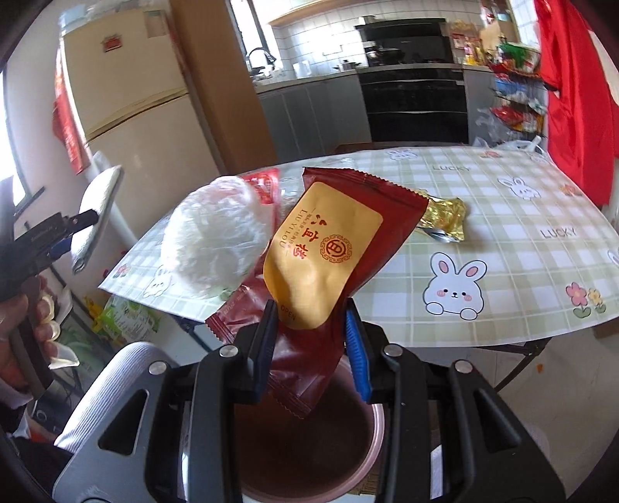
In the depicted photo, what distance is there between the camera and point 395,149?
610 mm

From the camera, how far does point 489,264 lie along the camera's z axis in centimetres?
23.0

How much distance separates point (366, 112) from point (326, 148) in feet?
1.66

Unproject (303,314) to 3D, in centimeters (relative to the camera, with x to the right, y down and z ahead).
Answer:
(-0.3, 3.2, 11.2)

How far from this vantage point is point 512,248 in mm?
233

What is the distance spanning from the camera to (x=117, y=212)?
0.64 meters

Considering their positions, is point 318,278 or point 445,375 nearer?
point 445,375

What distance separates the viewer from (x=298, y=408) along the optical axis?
9.7 centimetres

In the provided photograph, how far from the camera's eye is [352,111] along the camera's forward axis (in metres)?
1.88

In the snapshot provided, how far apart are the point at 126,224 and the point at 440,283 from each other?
0.89 m

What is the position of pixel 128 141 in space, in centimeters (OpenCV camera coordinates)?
(-62.2, -36.3, 57.5)

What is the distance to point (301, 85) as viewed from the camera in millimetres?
1470

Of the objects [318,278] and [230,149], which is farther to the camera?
[230,149]

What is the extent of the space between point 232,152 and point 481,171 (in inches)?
37.13

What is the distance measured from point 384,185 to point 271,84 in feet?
4.74

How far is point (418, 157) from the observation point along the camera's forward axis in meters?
0.52

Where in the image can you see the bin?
[371, 437]

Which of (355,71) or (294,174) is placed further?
(355,71)
